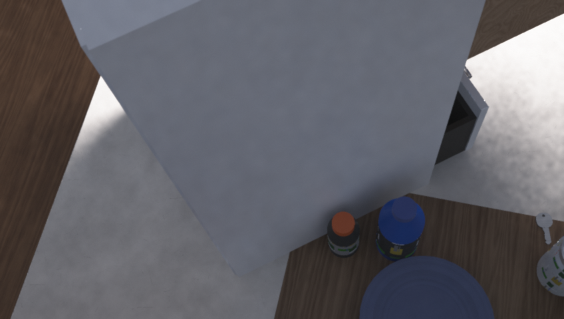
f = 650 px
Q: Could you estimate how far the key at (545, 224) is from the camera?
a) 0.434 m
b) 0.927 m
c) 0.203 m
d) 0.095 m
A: b
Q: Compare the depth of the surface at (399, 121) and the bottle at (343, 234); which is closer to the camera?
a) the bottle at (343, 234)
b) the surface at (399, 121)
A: b
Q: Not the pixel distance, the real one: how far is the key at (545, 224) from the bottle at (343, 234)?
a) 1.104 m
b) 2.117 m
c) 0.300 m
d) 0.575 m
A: c
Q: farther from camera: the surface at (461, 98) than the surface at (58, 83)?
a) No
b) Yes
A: a
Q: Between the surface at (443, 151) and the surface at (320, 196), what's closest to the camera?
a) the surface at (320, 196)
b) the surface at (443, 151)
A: a
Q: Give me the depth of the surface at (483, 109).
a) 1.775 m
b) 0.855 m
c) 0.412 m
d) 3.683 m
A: b
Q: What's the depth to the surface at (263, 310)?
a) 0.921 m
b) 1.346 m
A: a
